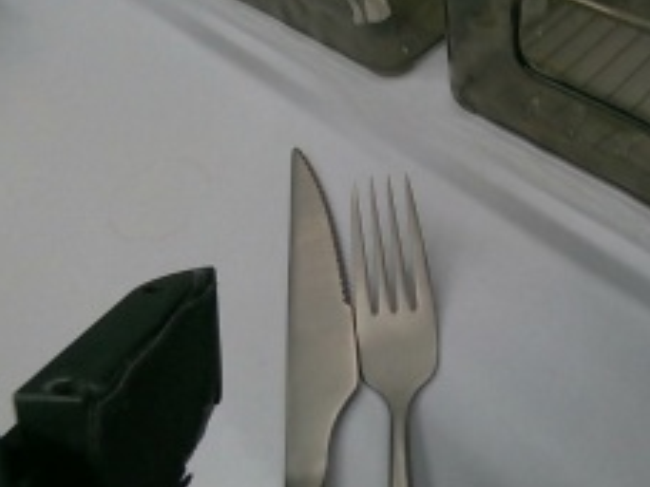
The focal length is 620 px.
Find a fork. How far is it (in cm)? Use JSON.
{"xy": [391, 297], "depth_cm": 18.9}
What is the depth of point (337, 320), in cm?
18.8
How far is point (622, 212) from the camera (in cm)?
19.1
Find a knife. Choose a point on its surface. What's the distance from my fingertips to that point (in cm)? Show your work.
Where the fingertips would meet: pixel (441, 302), depth ≈ 11.2 cm
Knife: pixel (323, 368), depth ≈ 18.0 cm
Forward = object depth − fingertip depth = 18.0 − 11.2 = 6.8 cm
Right of the fingertips ≈ -2.9 cm
Down from the fingertips ≈ 2.4 cm
Total distance = √(forward² + right² + down²) = √(6.8² + (-2.9)² + 2.4²) = 7.8 cm
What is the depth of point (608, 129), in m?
0.179
